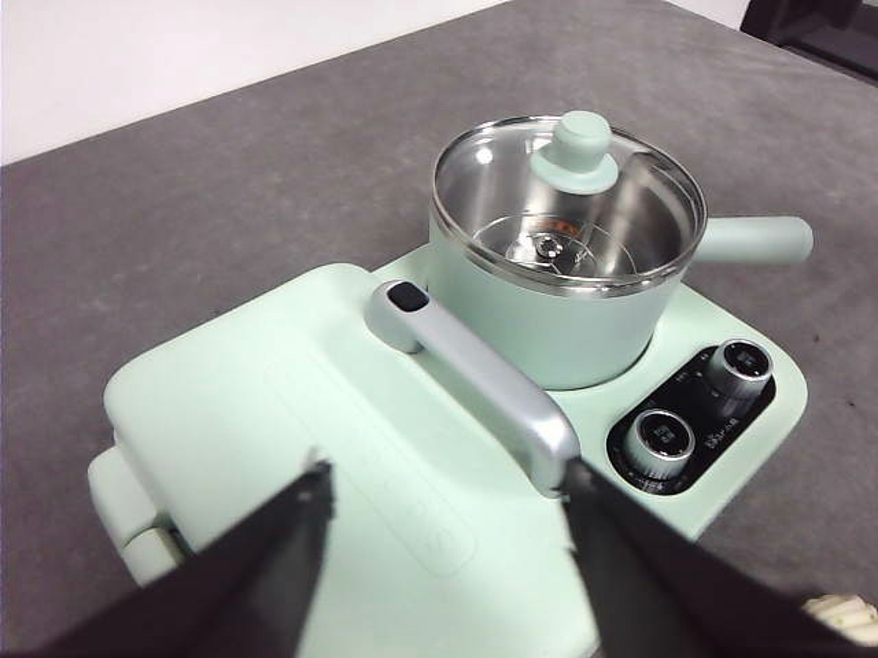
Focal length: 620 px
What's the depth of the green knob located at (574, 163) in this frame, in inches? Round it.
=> 13 in.
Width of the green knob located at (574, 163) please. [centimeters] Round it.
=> 4 cm.
